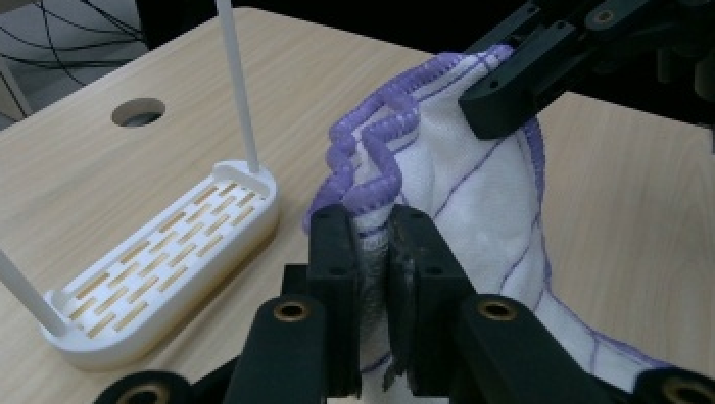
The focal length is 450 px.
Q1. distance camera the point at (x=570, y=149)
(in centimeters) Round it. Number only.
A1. 38

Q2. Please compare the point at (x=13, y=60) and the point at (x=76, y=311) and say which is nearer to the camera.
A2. point at (x=76, y=311)

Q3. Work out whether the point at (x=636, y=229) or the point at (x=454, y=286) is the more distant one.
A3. point at (x=636, y=229)

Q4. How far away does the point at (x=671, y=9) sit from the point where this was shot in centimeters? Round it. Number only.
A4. 13

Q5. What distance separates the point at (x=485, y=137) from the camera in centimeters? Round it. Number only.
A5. 15

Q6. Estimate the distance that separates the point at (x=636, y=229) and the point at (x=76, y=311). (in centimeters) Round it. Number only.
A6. 37

